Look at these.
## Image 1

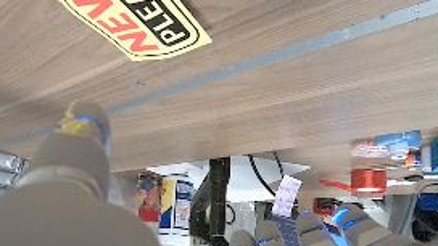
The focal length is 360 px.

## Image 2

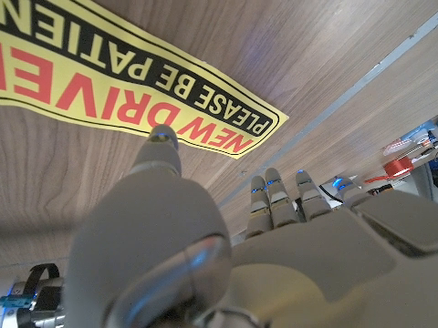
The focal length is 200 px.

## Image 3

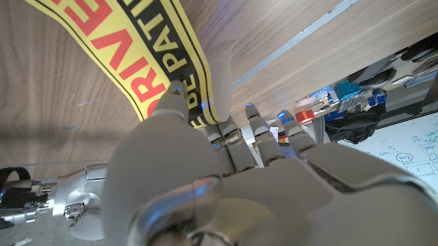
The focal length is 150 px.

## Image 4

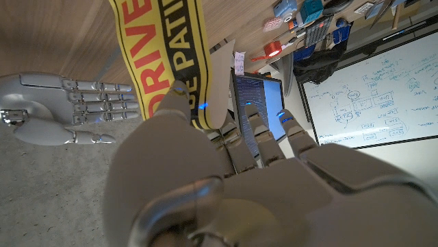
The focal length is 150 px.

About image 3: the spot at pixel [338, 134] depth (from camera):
54.4 inches
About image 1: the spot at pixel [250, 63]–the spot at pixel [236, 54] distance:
0.9 inches
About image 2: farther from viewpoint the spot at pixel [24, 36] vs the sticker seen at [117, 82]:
the sticker seen at [117, 82]
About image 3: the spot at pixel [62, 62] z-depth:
6.6 inches
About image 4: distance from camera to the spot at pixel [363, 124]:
58.8 inches
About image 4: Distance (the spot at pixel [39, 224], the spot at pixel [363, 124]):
90.5 inches
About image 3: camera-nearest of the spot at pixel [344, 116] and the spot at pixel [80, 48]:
the spot at pixel [80, 48]
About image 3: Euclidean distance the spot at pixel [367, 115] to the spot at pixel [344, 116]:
5.3 inches
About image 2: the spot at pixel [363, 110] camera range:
11.1 inches
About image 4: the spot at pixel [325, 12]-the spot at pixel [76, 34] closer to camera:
the spot at pixel [76, 34]
